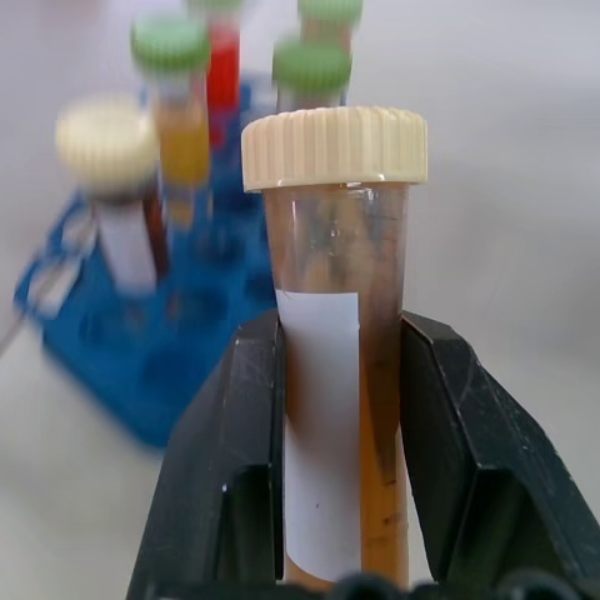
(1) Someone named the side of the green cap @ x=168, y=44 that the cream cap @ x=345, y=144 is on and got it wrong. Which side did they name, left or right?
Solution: left
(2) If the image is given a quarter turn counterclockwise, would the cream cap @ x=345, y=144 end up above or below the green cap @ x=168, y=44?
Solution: above
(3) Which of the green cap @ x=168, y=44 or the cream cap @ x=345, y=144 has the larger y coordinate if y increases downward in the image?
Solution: the cream cap
